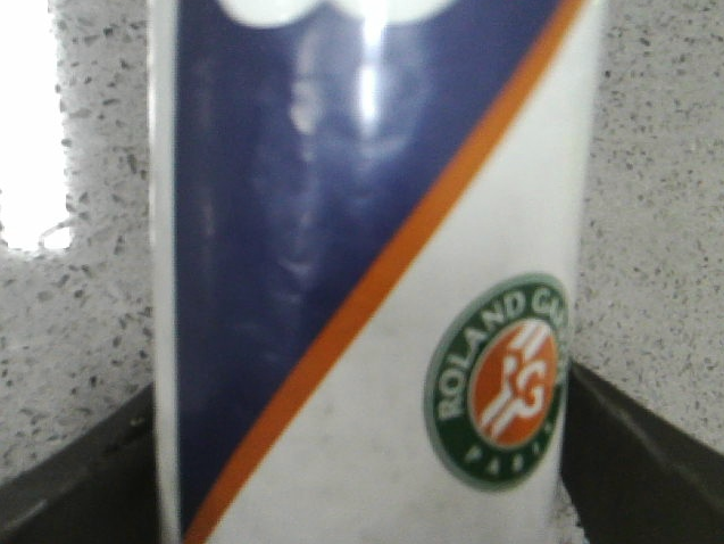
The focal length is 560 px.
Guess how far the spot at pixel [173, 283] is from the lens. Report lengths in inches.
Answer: 2.8
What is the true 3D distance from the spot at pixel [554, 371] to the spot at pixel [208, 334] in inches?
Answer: 1.9
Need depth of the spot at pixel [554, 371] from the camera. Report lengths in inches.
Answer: 3.1
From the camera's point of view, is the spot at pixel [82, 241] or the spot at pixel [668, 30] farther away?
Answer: spot at pixel [668, 30]
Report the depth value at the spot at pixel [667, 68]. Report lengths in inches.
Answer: 6.5
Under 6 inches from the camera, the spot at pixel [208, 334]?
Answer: yes
